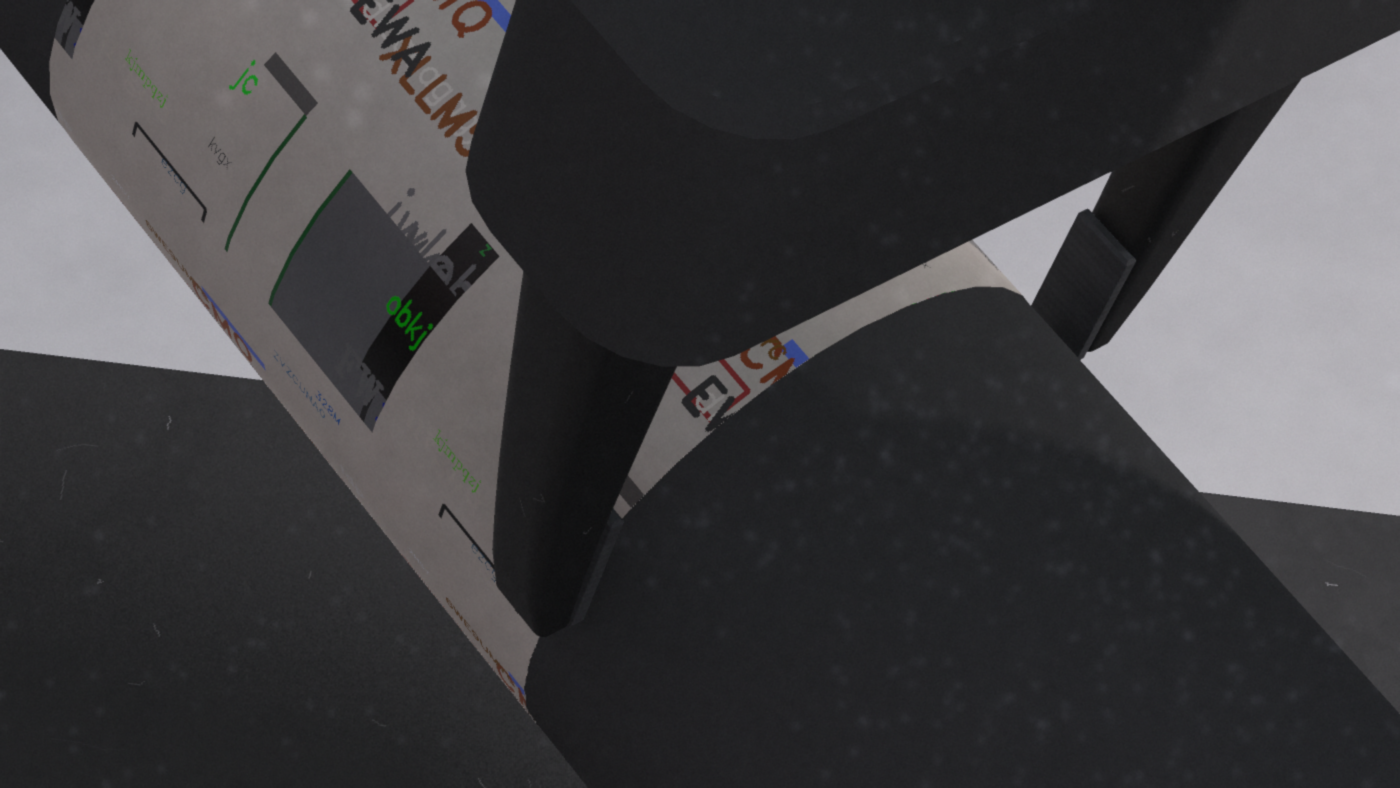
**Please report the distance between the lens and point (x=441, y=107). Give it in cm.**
50.8 centimeters

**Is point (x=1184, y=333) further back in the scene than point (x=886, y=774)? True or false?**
True

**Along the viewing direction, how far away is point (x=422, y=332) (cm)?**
50.5 centimeters

